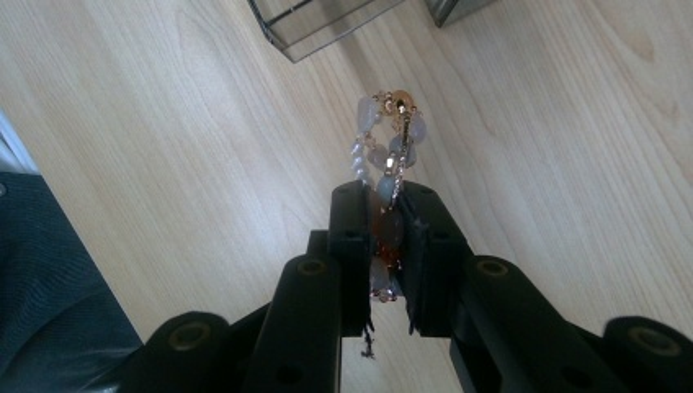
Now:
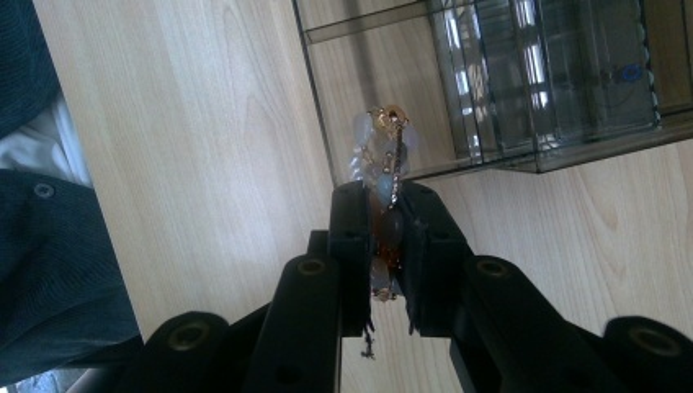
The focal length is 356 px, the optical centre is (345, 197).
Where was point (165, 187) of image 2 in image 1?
[109, 142]
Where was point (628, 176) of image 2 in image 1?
out of view
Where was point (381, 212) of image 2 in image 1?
moved
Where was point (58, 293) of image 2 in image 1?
[42, 300]
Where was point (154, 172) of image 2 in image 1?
[92, 128]
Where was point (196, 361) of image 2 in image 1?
on the gripper
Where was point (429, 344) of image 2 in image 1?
hidden
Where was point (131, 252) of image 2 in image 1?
[92, 226]
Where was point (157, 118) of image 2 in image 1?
[79, 64]
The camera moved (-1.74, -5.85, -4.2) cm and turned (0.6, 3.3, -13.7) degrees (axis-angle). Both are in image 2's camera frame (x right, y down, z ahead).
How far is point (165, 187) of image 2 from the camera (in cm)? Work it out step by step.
In image 1: (109, 142)
Lens distortion: small
Without the rotation = (109, 142) rotated by (-0.6, -3.3, 13.7) degrees = (100, 85)
Shift in y = 85 − 187 = -102 px
Pixels from centre = 85 − 197 = -112 px
Depth = (focal length × move down − pixels from centre × move ahead) / shift = (356 × (-5.85) − (-112) × (-4.2)) / (-102) = (-2082.6 − 470.4) / (-102) = -2553 / (-102) = 25.0 cm
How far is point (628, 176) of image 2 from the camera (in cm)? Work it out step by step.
In image 1: out of view, so can't triangulate
Estimated depth ≈ 24.3 cm
